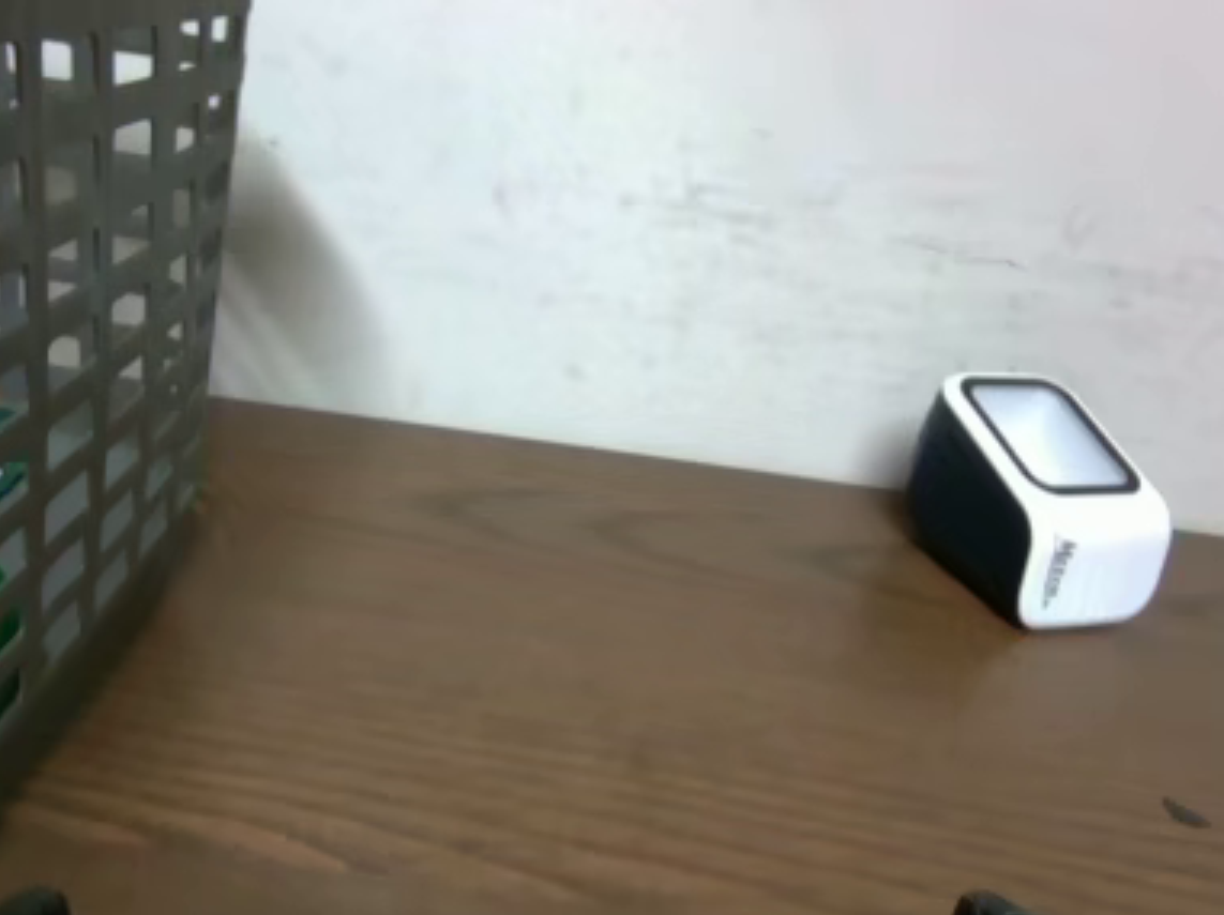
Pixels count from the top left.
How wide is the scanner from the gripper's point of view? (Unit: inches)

5 in.

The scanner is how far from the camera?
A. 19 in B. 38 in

A. 19 in

